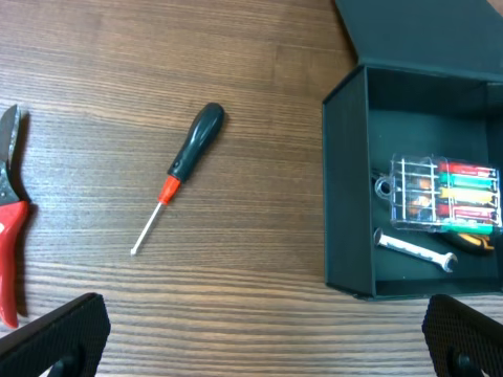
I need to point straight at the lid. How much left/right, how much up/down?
Shift it 166mm right and 61mm up.
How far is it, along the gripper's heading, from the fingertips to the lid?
270mm from the fingertips.
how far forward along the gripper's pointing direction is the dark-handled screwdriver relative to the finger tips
Approximately 215mm.
